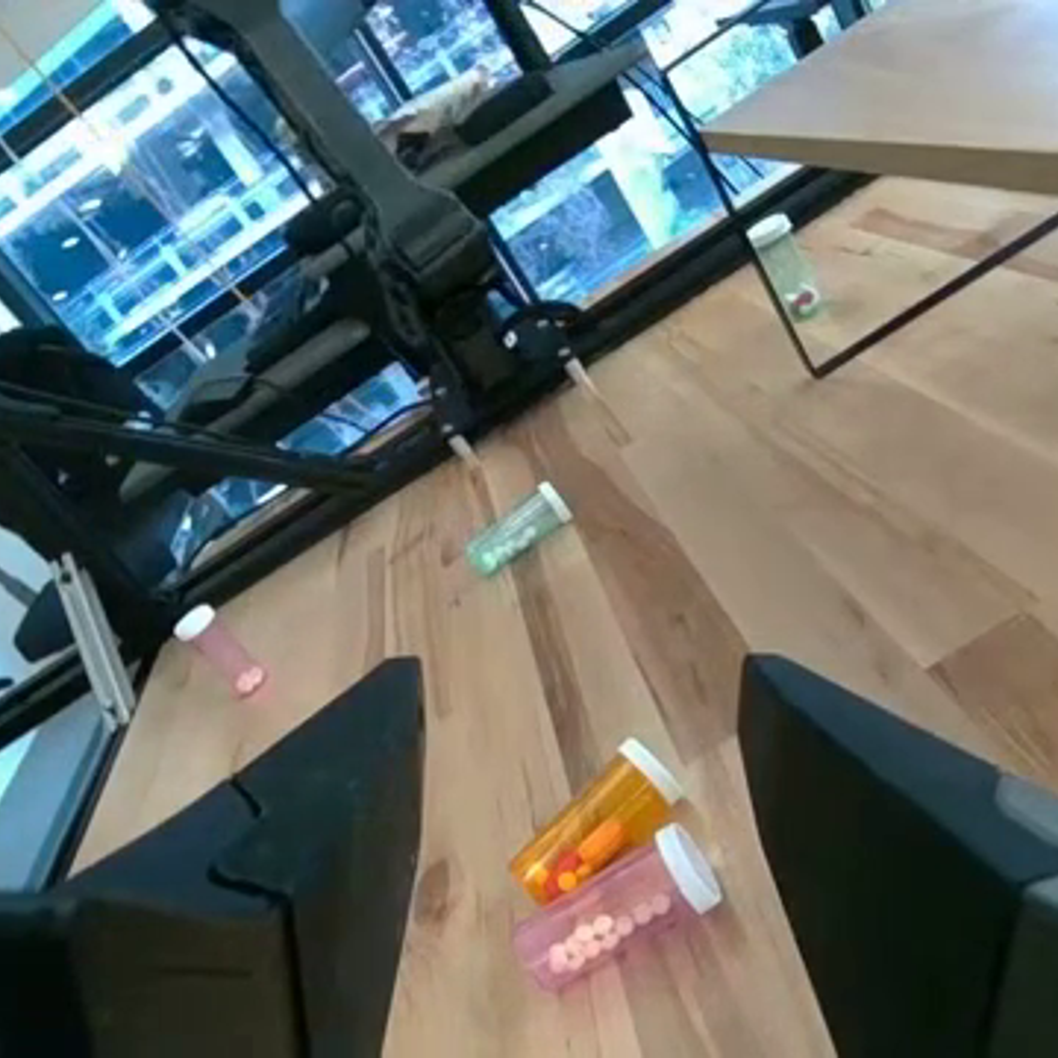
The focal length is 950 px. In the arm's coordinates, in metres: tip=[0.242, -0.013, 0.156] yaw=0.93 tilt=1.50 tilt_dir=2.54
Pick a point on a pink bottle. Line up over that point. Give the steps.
Pink bottle: at (653, 891)
Spot straight below the gripper: below the image
Error right in the image ≈ -0.059 m
Error up in the image ≈ 0.133 m
Image right, in the arm's axes = (cos(yaw), sin(yaw)) = (cos(0.93), sin(0.93)) = (0.598, 0.802)
Image up, in the arm's axes = (-sin(yaw), cos(yaw)) = (-0.802, 0.598)
Move = error right × image right + error up × image up = -0.059 × (0.598, 0.802) + 0.133 × (-0.802, 0.598) = (-0.142, 0.032) m
Target = tip + move = (0.242, -0.013) + (-0.142, 0.032) = (0.100, 0.019) m
Distance to move = √((-0.142)² + 0.032²) = 0.146 m
Lined up before moving (within 0.02 m)? 0.146 ≥ 0.02, so no
